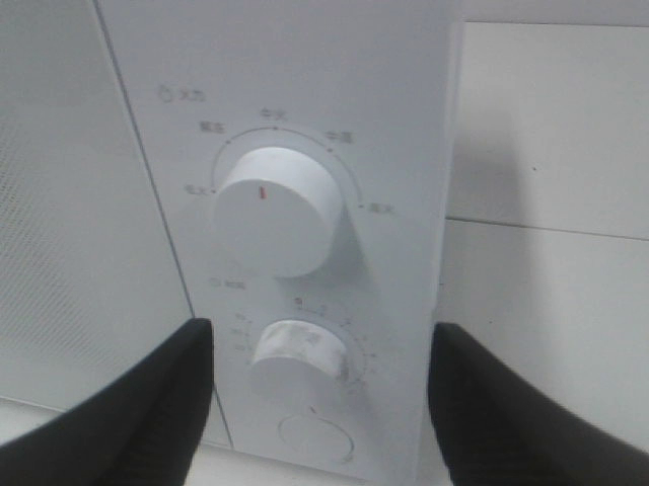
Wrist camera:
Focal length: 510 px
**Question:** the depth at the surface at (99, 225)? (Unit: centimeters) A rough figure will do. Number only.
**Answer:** 18

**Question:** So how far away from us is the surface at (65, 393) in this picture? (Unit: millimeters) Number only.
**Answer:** 260

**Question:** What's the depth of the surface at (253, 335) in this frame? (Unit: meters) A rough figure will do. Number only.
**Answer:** 0.20

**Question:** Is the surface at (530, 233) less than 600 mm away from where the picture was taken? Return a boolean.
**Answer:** True

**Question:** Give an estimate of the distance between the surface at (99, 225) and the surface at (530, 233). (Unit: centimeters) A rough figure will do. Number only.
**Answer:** 34

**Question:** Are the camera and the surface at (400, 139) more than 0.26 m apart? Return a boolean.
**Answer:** False

